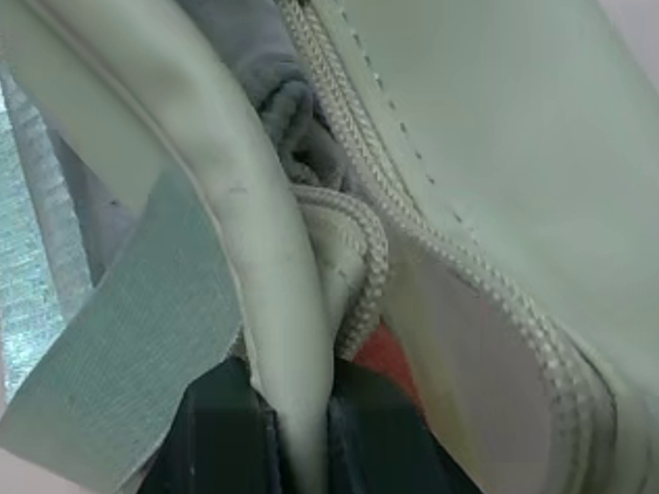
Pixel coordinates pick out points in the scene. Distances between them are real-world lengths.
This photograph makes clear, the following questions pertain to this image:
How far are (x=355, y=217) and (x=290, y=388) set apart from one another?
0.98 inches

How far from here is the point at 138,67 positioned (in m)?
0.09

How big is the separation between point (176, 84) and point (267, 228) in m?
0.02

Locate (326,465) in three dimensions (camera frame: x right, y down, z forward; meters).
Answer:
(0.000, 0.021, 0.077)

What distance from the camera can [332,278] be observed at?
0.297ft

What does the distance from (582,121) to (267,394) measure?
59 millimetres

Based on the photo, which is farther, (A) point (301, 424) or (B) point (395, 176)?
(B) point (395, 176)

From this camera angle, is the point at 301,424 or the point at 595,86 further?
the point at 595,86

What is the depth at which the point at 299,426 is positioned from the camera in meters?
0.08

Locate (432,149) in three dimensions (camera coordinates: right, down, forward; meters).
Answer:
(0.012, -0.012, 0.105)

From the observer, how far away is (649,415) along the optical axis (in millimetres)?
89

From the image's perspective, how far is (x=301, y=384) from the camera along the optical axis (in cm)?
7.8

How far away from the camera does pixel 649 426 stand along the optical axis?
8.8 centimetres

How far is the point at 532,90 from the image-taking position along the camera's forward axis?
113 millimetres

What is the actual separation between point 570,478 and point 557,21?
63 mm

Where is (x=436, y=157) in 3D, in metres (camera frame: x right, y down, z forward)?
(0.013, -0.011, 0.104)

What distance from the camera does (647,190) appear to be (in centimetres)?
10.9

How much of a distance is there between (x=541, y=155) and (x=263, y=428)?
5.5 centimetres

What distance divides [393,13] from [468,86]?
13mm

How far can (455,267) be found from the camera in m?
0.09
